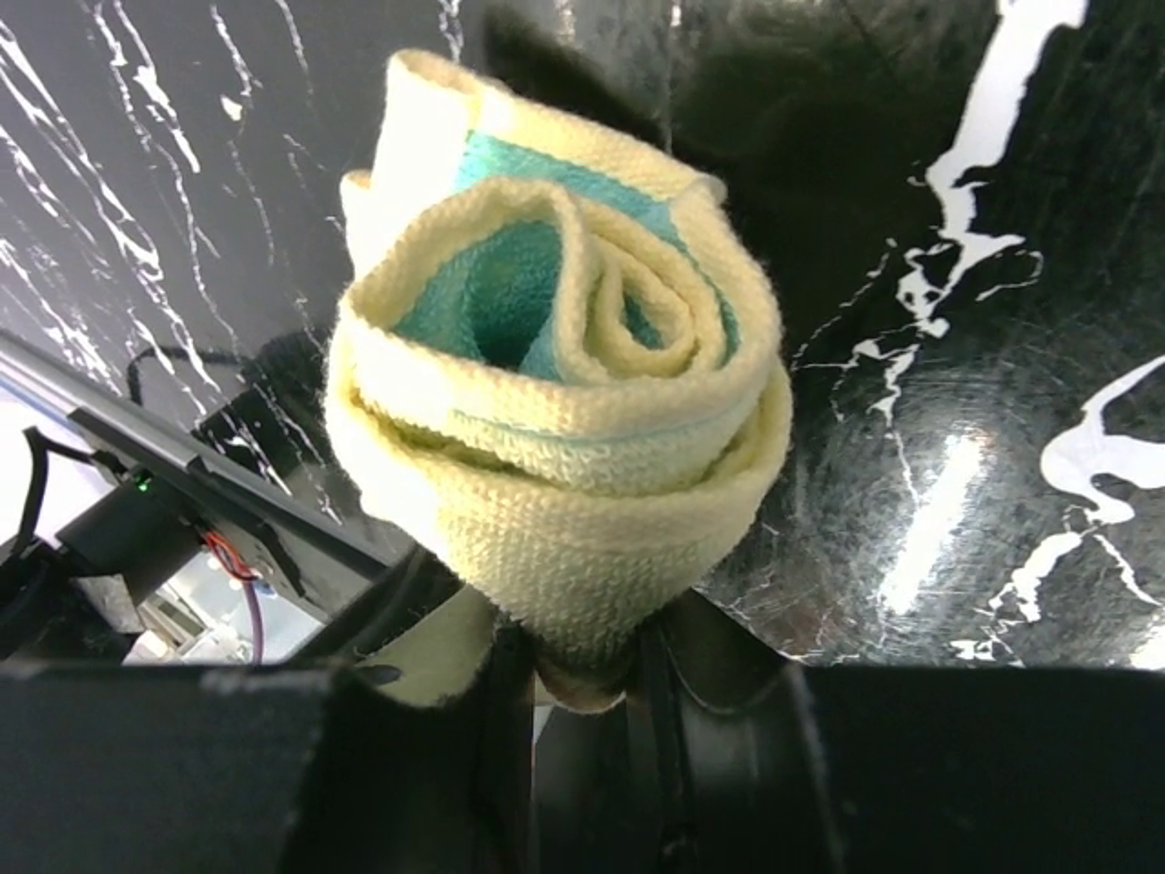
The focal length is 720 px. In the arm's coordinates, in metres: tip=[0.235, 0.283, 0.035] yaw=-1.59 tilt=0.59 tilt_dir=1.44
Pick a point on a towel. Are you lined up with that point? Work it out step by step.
Towel: at (556, 401)
Spot straight below the gripper: (648, 456)
Error right in the picture ≈ 0.018 m, ignoring height (the point only appears left of the landing spot because of the viewpoint)
Error up in the picture ≈ 0.069 m
Picture right, in the arm's axes = (cos(yaw), sin(yaw)) = (cos(-1.59), sin(-1.59)) = (-0.019, -1.000)
Picture up, in the arm's axes = (-sin(yaw), cos(yaw)) = (1.000, -0.019)
Move = error right · picture right + error up · picture up = 0.018 · (-0.019, -1.000) + 0.069 · (1.000, -0.019) = (0.069, -0.019) m
Goal = tip + move = (0.235, 0.283) + (0.069, -0.019) = (0.304, 0.264) m
Distance to move = √(0.069² + (-0.019)²) = 0.072 m
Lined up (within 0.02 m)? 0.072 ≥ 0.02, so no
